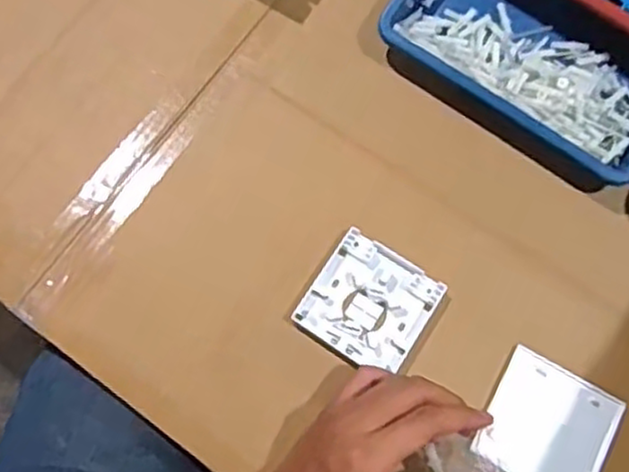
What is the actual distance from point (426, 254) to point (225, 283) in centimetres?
16.8

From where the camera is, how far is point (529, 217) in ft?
1.952

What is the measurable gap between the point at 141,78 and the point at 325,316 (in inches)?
10.13

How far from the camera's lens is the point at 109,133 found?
0.584 meters

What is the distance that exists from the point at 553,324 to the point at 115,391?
34.3 centimetres

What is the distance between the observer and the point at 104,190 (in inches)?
22.58

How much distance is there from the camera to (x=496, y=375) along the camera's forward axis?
1.778ft

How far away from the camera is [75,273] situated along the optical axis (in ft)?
1.824

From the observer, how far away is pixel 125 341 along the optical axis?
559 mm

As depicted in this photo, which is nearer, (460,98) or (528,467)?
(528,467)

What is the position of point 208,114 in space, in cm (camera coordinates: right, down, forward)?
(-9.0, -10.4, 59.5)

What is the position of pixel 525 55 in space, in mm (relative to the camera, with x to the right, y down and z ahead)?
(175, -151, 585)

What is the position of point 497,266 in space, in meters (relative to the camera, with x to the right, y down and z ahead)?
(0.149, 0.023, 0.585)

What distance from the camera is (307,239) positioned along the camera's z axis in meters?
0.592

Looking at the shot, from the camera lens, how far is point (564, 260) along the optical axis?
579 millimetres

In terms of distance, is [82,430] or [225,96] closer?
[82,430]

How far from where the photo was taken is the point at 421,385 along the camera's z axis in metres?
0.468

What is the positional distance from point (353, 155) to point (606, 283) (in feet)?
0.743

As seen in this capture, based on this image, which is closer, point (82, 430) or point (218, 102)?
point (82, 430)

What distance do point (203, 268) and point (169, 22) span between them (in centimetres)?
22.1

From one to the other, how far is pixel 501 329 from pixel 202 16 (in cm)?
36.5
